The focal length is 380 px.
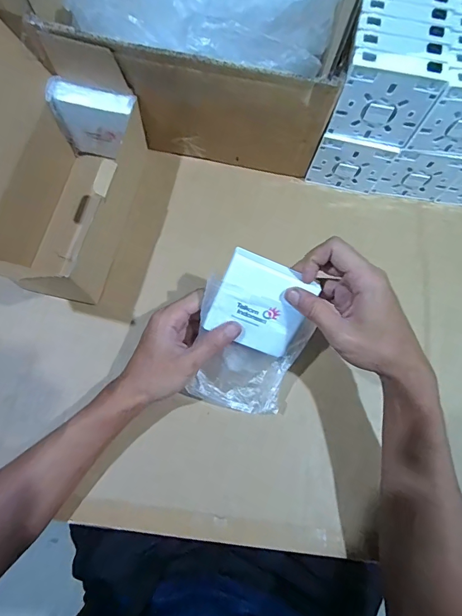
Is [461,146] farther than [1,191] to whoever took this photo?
Yes

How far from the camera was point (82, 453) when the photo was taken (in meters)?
0.35

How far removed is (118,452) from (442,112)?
471mm

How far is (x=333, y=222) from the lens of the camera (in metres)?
0.50

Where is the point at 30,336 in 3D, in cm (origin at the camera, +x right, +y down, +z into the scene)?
(-22.9, 3.2, 43.2)

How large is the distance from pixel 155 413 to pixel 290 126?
0.35m

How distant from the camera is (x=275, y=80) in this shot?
361 mm

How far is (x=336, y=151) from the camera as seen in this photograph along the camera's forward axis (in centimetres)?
43.8

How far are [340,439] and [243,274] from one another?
8.92 inches

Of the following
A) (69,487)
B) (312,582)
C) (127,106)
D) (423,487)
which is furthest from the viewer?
(312,582)

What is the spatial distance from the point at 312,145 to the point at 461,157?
0.17 metres

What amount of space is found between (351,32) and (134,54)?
0.21 m

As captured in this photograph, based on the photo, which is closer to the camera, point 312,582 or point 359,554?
point 359,554

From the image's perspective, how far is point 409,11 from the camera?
35.1cm

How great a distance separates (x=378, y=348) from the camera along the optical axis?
0.31m

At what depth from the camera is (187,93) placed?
401mm

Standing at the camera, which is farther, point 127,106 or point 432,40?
point 127,106

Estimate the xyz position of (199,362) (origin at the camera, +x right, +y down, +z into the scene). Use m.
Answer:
(-0.030, 0.051, 0.355)

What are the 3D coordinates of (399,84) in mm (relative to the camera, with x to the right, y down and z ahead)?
(155, -206, 347)

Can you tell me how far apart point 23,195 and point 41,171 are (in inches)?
1.68

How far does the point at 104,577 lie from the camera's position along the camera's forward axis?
0.45 m

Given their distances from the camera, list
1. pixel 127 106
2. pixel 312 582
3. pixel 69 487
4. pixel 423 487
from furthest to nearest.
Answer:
pixel 312 582
pixel 127 106
pixel 69 487
pixel 423 487

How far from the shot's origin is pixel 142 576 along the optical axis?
426 mm
